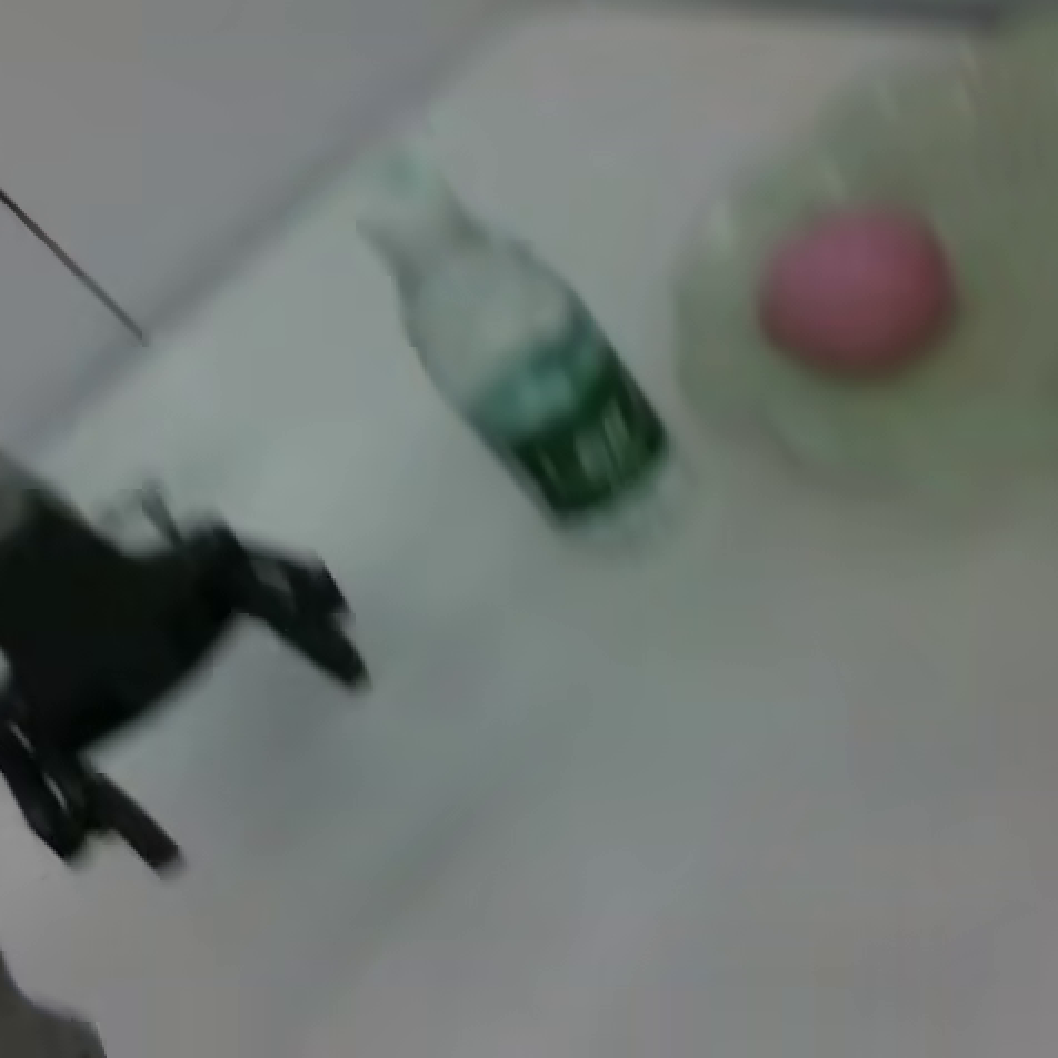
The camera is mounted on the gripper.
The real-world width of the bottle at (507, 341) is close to 5.6 cm.
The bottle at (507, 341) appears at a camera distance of 44.7 cm.
